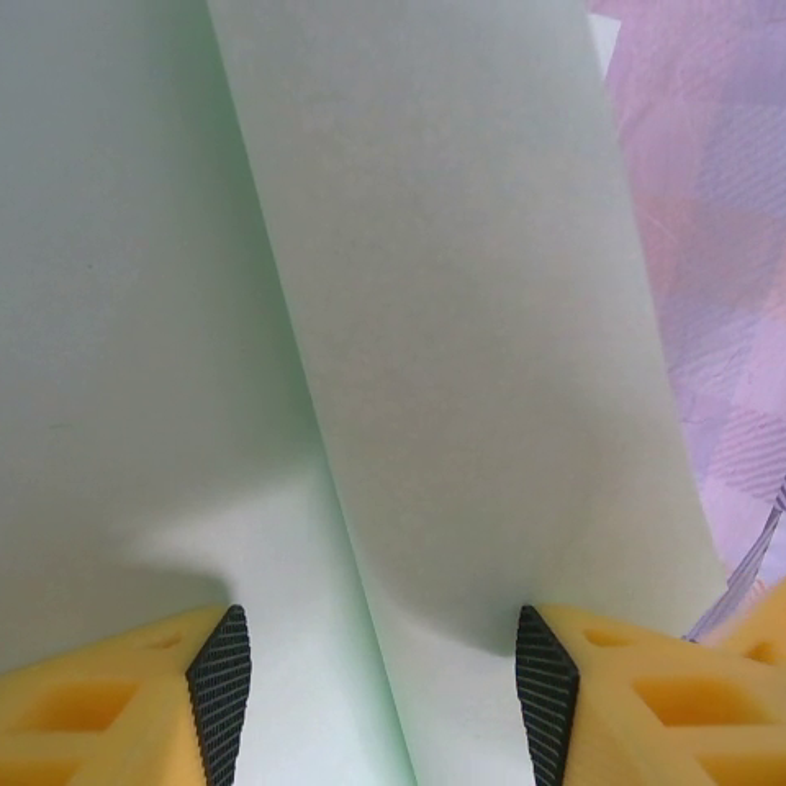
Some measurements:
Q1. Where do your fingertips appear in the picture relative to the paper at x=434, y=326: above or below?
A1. Below

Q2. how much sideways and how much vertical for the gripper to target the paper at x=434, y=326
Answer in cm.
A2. Right 0.7cm / up 4.3cm

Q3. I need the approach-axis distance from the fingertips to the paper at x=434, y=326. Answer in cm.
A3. 1.3cm

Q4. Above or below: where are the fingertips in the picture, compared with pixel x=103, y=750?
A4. Above

